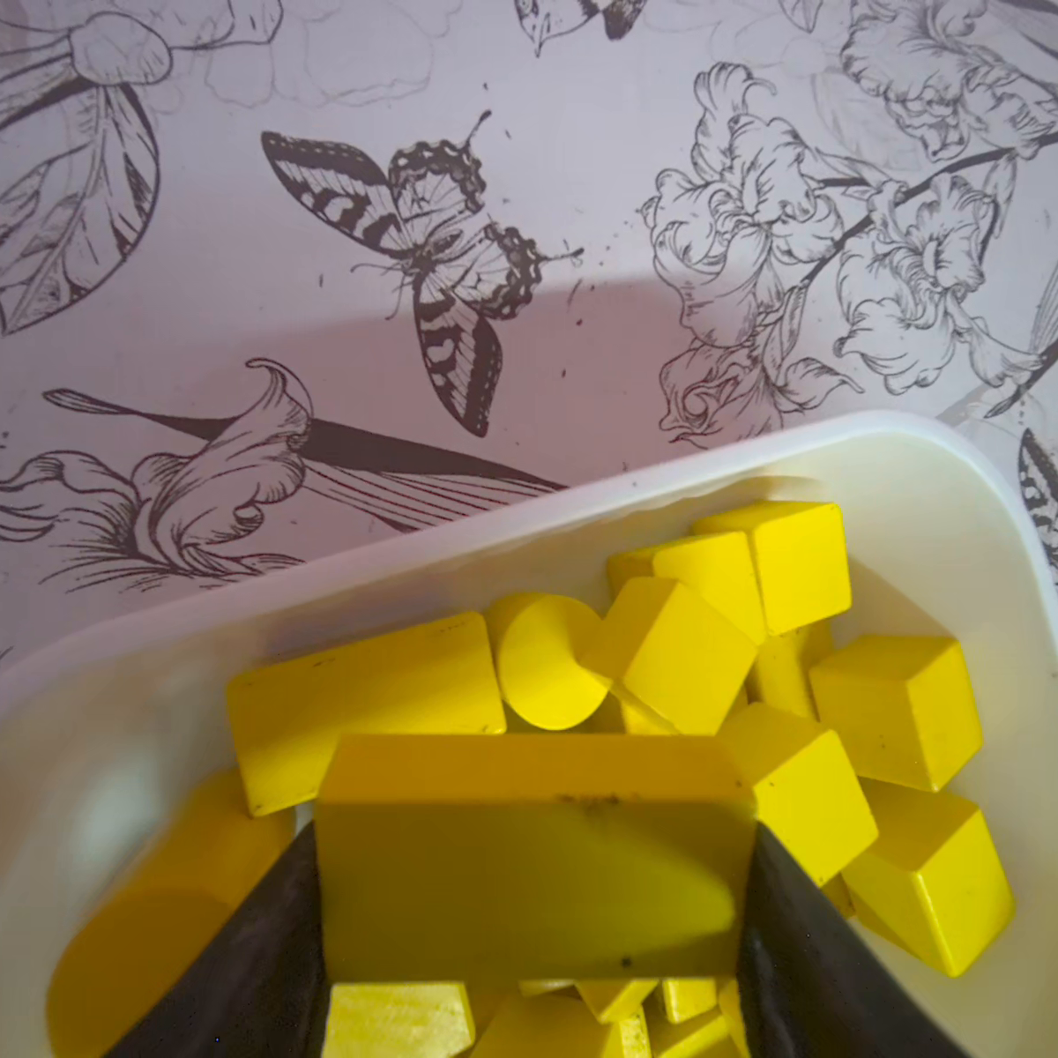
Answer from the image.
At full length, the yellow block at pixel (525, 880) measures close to 2.3 inches.
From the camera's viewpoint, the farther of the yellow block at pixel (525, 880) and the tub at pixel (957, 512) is the tub.
